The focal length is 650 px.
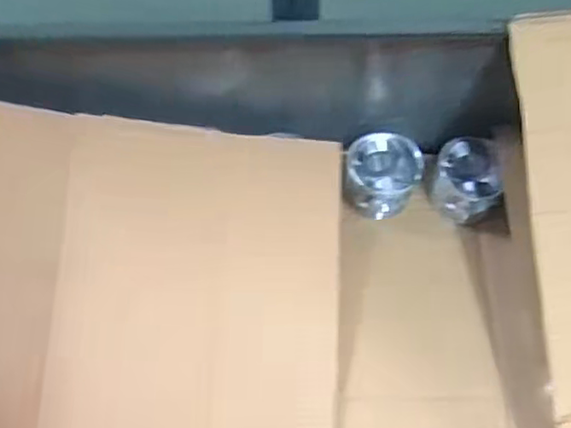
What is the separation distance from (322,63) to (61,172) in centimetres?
33.0

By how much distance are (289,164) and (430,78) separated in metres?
0.202

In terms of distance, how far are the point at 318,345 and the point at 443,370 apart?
154 mm

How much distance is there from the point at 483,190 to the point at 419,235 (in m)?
0.102

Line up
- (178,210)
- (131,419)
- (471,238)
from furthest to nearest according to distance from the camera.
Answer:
1. (471,238)
2. (178,210)
3. (131,419)

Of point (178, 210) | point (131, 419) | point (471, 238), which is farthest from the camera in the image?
point (471, 238)

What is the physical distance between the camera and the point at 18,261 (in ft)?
2.260

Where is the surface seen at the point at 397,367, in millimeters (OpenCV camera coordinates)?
(133, 182, 767)

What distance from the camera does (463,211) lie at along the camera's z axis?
0.825 meters

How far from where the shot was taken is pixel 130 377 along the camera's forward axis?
2.325 feet

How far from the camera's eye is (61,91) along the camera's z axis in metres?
0.783

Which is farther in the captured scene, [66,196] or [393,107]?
[393,107]

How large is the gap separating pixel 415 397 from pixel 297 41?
44.7 centimetres

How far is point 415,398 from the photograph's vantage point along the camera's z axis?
2.458ft

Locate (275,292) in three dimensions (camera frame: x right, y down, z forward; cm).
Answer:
(-1.2, 9.1, 75.9)

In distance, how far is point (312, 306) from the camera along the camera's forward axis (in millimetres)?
755

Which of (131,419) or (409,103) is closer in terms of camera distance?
(131,419)

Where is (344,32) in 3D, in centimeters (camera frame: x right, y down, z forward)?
(7.1, -22.0, 78.7)

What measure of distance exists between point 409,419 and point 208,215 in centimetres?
33.1

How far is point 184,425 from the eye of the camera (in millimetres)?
707

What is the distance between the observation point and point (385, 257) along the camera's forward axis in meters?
0.814

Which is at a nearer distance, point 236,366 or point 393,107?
point 236,366

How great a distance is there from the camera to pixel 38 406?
66.6 cm
